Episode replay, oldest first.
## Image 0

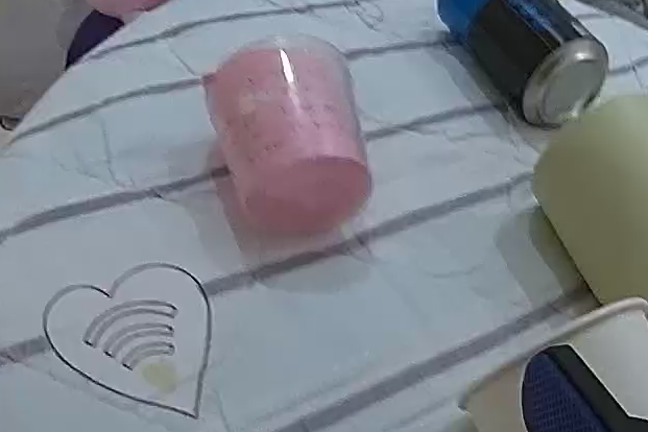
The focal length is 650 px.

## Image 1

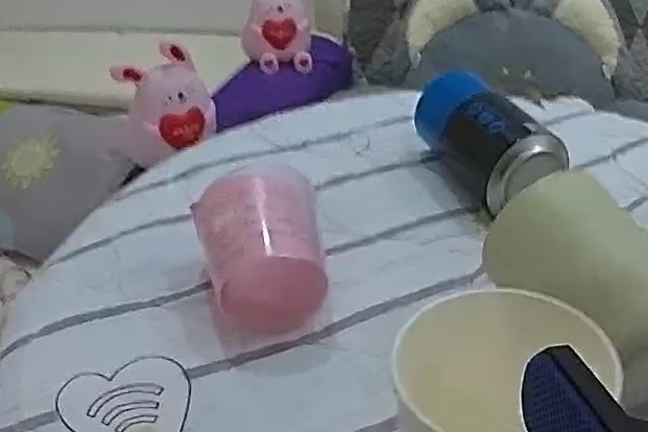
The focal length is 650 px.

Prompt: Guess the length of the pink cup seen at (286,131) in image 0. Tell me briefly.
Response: 0.085 metres.

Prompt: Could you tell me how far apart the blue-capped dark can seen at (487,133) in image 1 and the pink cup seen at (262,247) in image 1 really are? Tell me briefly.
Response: approx 0.175 metres

